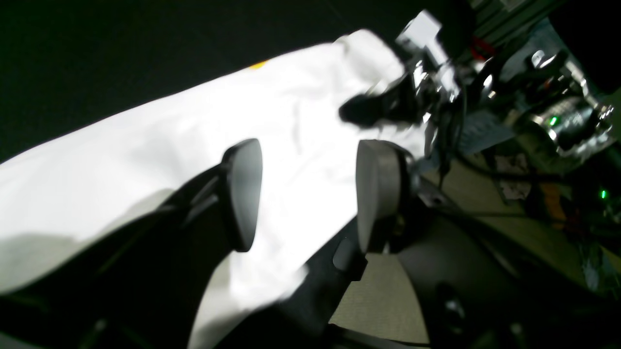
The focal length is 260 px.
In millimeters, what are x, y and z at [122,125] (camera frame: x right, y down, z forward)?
(-151, -40, 205)

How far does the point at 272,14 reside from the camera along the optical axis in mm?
327

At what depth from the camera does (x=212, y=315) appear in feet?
0.640

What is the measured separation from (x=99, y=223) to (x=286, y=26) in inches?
11.43

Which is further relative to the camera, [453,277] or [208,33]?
[208,33]

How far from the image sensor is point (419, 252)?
80mm

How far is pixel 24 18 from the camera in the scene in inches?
7.72

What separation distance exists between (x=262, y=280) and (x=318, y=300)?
0.056m

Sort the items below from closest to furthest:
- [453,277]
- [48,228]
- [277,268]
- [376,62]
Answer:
1. [453,277]
2. [48,228]
3. [277,268]
4. [376,62]

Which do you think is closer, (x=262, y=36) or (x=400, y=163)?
(x=400, y=163)

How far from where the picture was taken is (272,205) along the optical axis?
0.811ft

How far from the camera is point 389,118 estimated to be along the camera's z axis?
0.317 metres

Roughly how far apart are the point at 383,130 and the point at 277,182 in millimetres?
156

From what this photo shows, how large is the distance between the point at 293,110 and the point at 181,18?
5.67 inches

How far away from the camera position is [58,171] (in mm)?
178

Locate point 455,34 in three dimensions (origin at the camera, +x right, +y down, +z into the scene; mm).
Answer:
(294, -301, 550)

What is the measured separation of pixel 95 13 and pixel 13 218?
0.179m

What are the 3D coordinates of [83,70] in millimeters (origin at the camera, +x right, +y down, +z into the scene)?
(-184, -85, 206)

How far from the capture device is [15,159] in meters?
0.169

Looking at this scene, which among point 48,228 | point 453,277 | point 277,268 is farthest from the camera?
point 277,268

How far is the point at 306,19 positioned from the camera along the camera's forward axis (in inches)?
13.95

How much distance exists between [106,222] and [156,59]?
14.8 centimetres

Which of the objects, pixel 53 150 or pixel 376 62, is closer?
pixel 53 150
